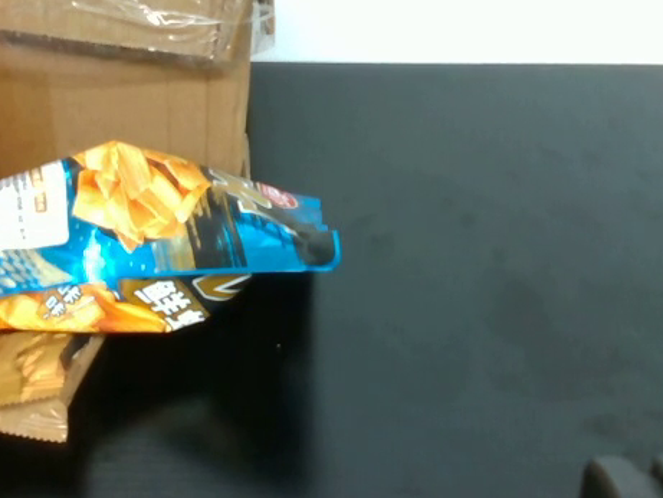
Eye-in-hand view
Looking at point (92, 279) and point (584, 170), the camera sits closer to point (92, 279).
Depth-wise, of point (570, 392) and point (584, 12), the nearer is point (570, 392).
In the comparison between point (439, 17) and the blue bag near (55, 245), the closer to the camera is the blue bag near (55, 245).
